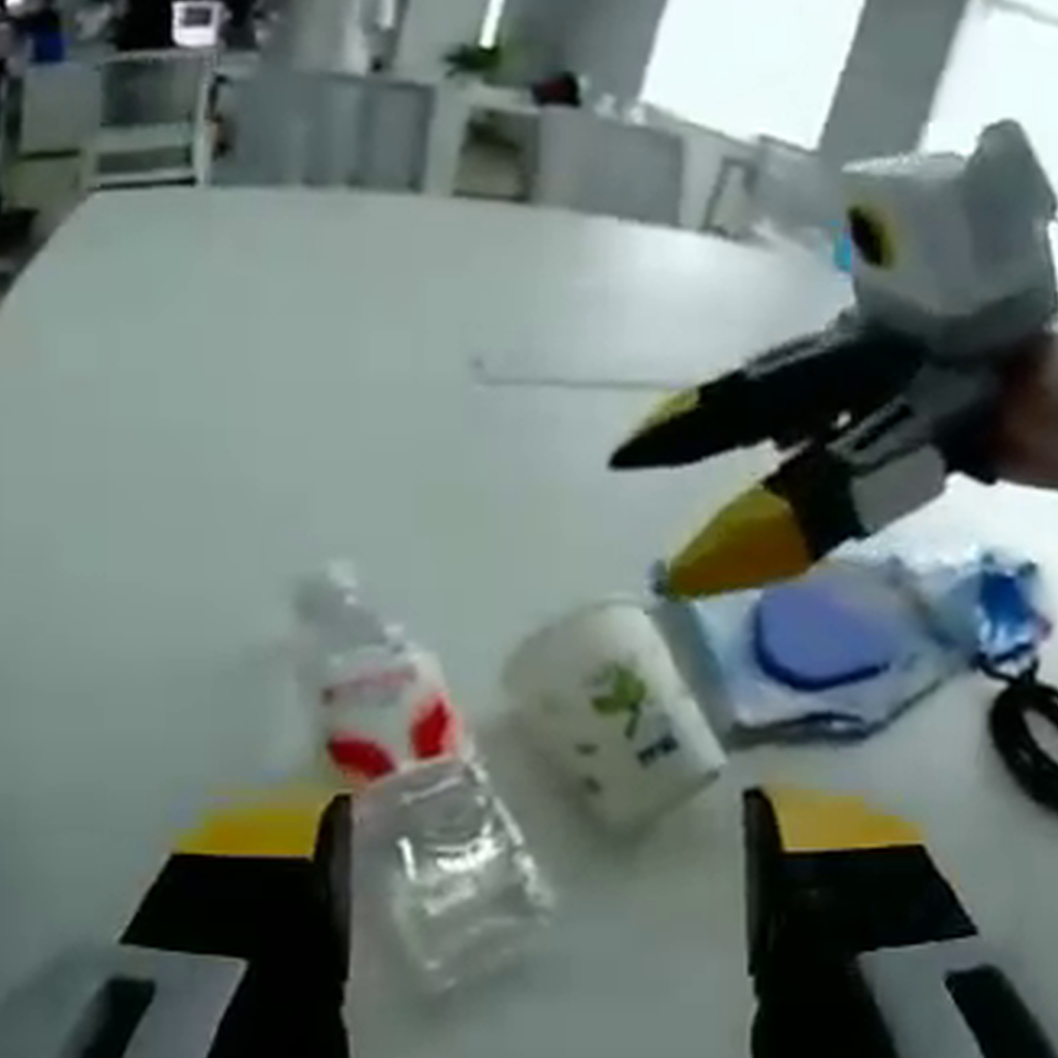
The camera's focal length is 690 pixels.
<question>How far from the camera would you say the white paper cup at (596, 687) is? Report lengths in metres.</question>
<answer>0.249 metres</answer>
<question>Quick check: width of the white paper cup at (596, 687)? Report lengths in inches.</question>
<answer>2.5 inches</answer>
